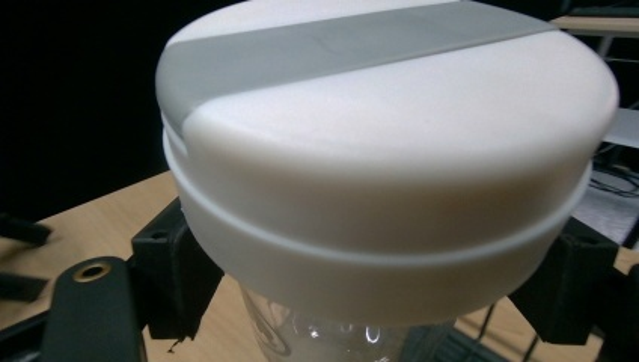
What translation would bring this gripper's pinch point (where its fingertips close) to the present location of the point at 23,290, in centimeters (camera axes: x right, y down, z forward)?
(-28.1, 9.4, 18.8)

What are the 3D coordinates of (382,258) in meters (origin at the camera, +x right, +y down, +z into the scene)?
(0.009, 0.011, 0.045)

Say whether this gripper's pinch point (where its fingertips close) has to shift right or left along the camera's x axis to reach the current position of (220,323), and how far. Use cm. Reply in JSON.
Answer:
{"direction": "left", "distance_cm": 9.6}

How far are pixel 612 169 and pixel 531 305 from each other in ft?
7.230

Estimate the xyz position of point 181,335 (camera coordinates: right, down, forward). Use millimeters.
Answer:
(-30, 34, 72)

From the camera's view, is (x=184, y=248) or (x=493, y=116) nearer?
(x=493, y=116)

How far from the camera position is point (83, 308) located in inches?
2.14

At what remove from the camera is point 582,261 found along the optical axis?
6.6 centimetres

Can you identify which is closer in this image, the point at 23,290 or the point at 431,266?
the point at 431,266

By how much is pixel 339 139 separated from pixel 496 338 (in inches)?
11.81

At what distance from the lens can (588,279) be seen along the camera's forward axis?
68 millimetres

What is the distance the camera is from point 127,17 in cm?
54.1

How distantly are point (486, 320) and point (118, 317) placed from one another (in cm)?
30.2

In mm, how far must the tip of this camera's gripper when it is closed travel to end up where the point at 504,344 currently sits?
241

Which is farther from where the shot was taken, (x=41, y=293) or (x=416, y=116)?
(x=41, y=293)

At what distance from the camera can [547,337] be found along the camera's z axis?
0.236ft

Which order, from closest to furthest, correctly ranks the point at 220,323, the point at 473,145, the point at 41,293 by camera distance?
the point at 473,145, the point at 220,323, the point at 41,293

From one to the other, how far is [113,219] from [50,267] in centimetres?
8.8

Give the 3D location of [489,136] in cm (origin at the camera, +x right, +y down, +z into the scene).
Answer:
(2.2, -0.6, 4.2)

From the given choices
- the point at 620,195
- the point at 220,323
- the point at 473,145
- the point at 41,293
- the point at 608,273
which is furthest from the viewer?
the point at 620,195

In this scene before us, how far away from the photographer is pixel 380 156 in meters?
0.040

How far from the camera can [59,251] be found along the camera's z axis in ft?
1.256

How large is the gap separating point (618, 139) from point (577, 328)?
1.841 metres

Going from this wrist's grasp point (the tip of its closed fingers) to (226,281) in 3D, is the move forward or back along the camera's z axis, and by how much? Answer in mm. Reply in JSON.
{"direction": "forward", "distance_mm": 220}

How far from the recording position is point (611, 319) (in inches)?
2.56

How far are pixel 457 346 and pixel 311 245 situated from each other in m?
0.250

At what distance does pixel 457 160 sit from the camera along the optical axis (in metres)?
0.040
